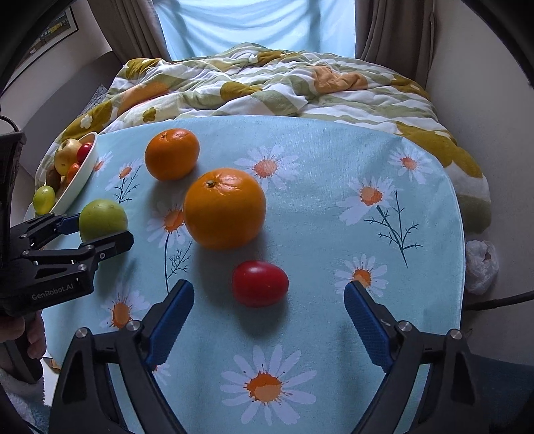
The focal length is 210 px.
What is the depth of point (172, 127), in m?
0.25
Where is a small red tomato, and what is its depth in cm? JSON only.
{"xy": [260, 283], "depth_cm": 11.7}
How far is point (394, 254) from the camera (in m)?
0.14
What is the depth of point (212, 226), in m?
0.12
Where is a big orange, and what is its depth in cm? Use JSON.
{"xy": [225, 202], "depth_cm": 11.7}
